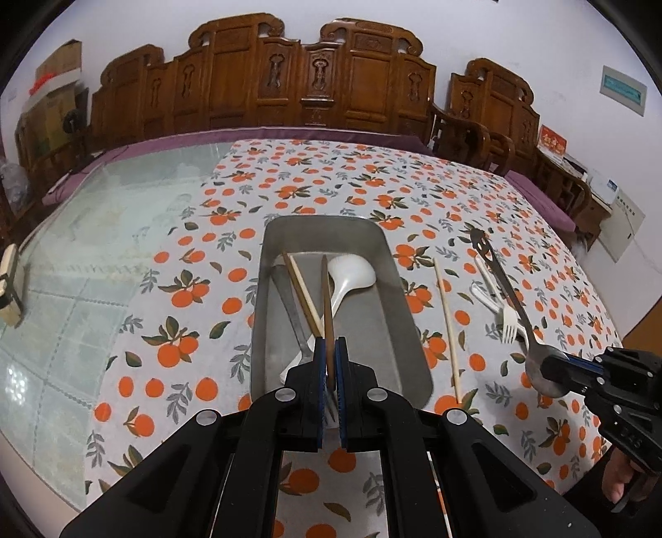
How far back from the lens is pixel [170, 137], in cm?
100 cm.

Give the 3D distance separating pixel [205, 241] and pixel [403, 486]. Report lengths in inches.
13 in.

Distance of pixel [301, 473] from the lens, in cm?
15 cm.

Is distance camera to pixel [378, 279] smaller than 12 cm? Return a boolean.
False

